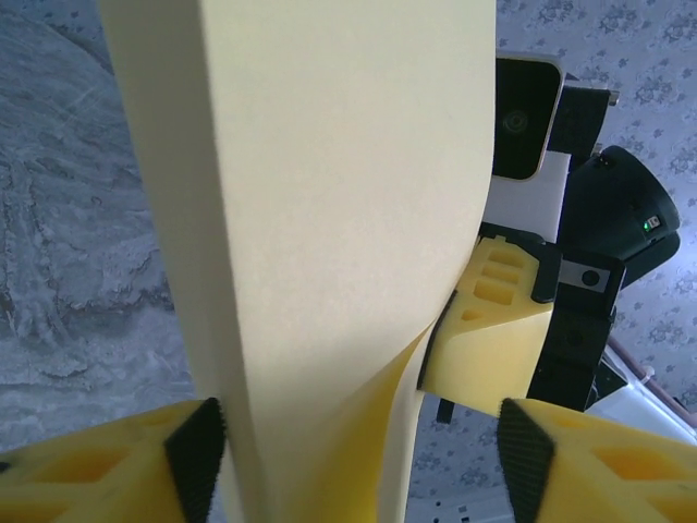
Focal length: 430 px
The surface at [105, 357] is at a depth of 404 millimetres.
The surface at [318, 484] appears at a camera distance of 95 millimetres.
The estimated depth of the surface at [596, 467] from the camera is 61 millimetres.
The distance separating the surface at [526, 36] and the surface at [89, 459] is roughly 660 millimetres.
The surface at [526, 36] lies at roughly 567 millimetres from the camera.
The nearer to the camera, of the surface at [89, 459] and the surface at [589, 286], is the surface at [89, 459].
